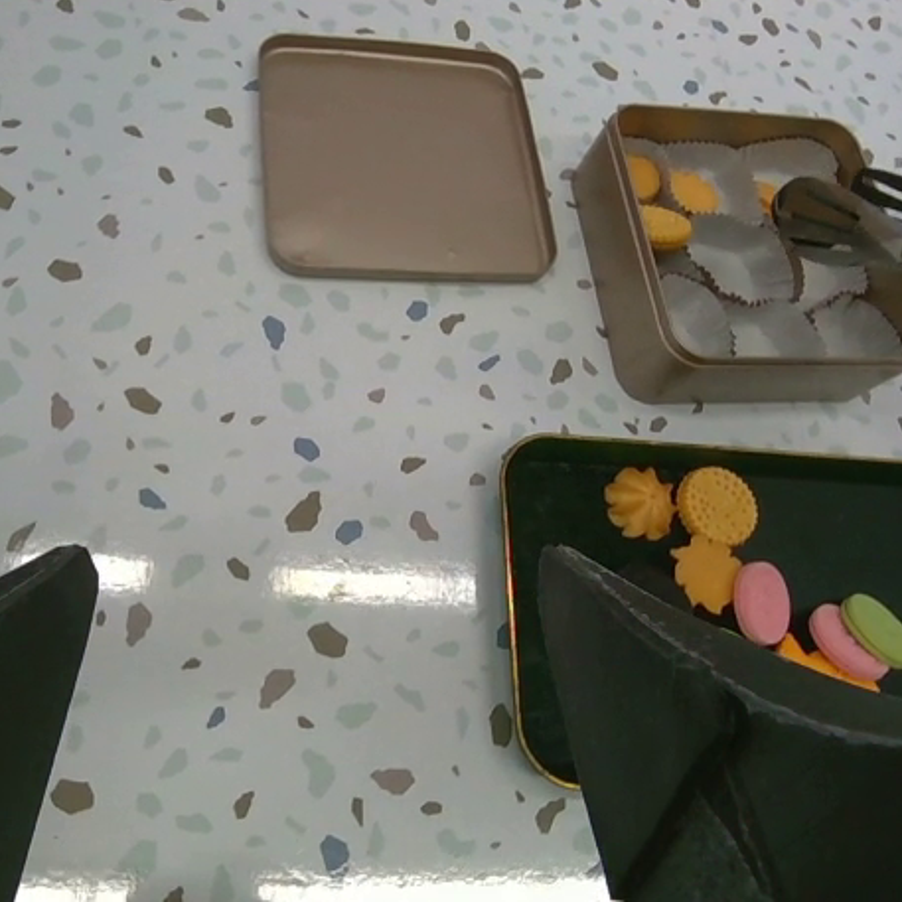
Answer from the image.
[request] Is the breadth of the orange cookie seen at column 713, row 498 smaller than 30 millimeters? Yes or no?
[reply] no
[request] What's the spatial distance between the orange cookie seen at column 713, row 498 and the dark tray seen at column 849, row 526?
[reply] I'd say 102 millimeters.
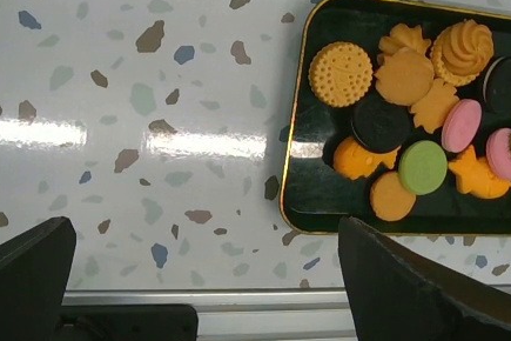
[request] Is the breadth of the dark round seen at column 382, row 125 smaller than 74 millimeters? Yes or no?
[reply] yes
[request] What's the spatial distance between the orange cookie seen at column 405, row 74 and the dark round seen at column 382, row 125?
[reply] I'd say 40 millimeters.
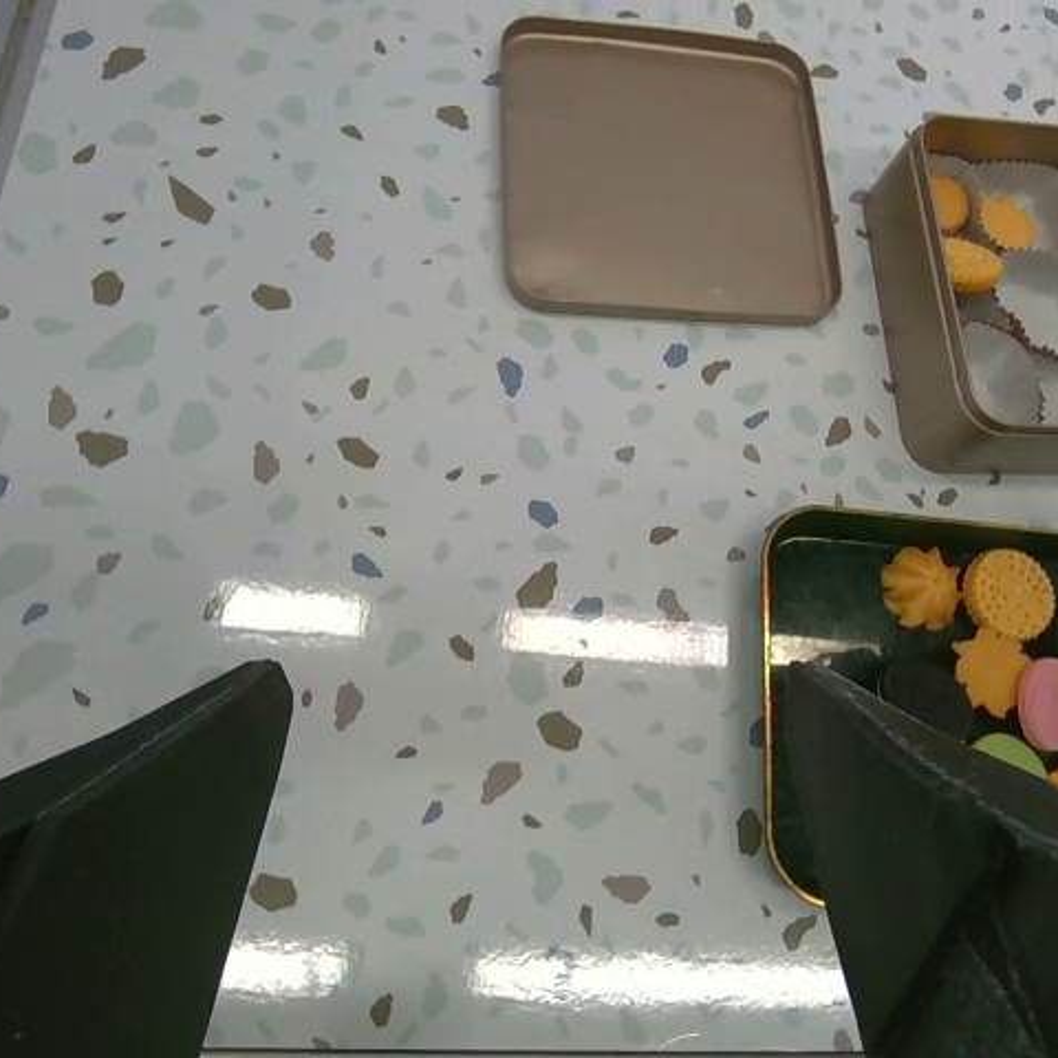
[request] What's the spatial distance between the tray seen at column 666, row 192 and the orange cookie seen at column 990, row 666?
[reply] I'd say 303 millimeters.
